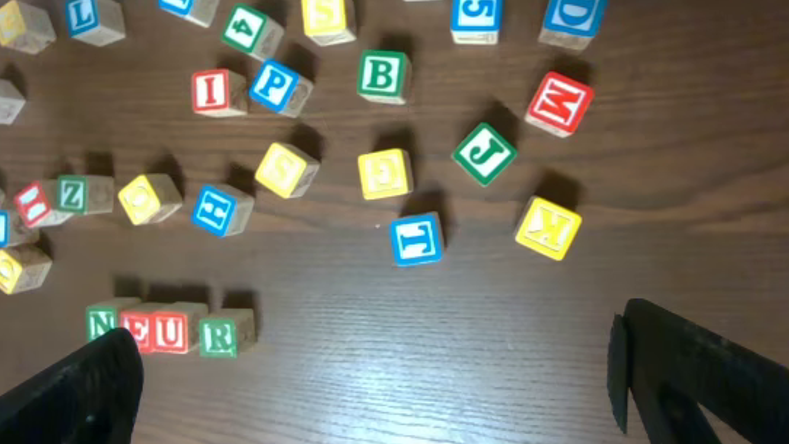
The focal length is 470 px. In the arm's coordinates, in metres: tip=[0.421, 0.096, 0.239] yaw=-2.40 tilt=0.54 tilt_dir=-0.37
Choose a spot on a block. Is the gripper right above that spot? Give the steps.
Block: pixel (548, 227)
Spot straight below the gripper: (453, 247)
Error right in the image ≈ 0.059 m
Error up in the image ≈ 0.017 m
Image right, in the arm's axes = (cos(yaw), sin(yaw)) = (cos(-2.40), sin(-2.40)) = (-0.737, -0.675)
Image up, in the arm's axes = (-sin(yaw), cos(yaw)) = (0.675, -0.737)
Move = error right × image right + error up × image up = 0.059 × (-0.737, -0.675) + 0.017 × (0.675, -0.737) = (-0.032, -0.052) m
New position = tip + move = (0.421, 0.096) + (-0.032, -0.052) = (0.389, 0.044) m
Distance to move = √((-0.032)² + (-0.052)²) = 0.061 m
Lined up (within 0.02 m)? 0.061 ≥ 0.02, so no
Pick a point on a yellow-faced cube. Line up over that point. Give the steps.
Yellow-faced cube: pixel (386, 176)
Spot straight below the gripper: (453, 247)
Error right in the image ≈ -0.042 m
Error up in the image ≈ 0.048 m
Image right, in the arm's axes = (cos(yaw), sin(yaw)) = (cos(-2.40), sin(-2.40)) = (-0.737, -0.675)
Image up, in the arm's axes = (-sin(yaw), cos(yaw)) = (0.675, -0.737)
Move = error right × image right + error up × image up = -0.042 × (-0.737, -0.675) + 0.048 × (0.675, -0.737) = (0.063, -0.007) m
New position = tip + move = (0.421, 0.096) + (0.063, -0.007) = (0.484, 0.089) m
Distance to move = √(0.063² + (-0.007)²) = 0.063 m
Already lined up (within 0.02 m)? 0.063 ≥ 0.02, so no
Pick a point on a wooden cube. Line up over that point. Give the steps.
Wooden cube: pixel (24, 28)
Spot straight below the gripper: (453, 247)
Error right in the image ≈ -0.352 m
Error up in the image ≈ 0.174 m
Image right, in the arm's axes = (cos(yaw), sin(yaw)) = (cos(-2.40), sin(-2.40)) = (-0.737, -0.675)
Image up, in the arm's axes = (-sin(yaw), cos(yaw)) = (0.675, -0.737)
Move = error right × image right + error up × image up = -0.352 × (-0.737, -0.675) + 0.174 × (0.675, -0.737) = (0.377, 0.109) m
New position = tip + move = (0.421, 0.096) + (0.377, 0.109) = (0.798, 0.205) m
Distance to move = √(0.377² + 0.109²) = 0.392 m
Already lined up (within 0.02 m)? 0.392 ≥ 0.02, so no
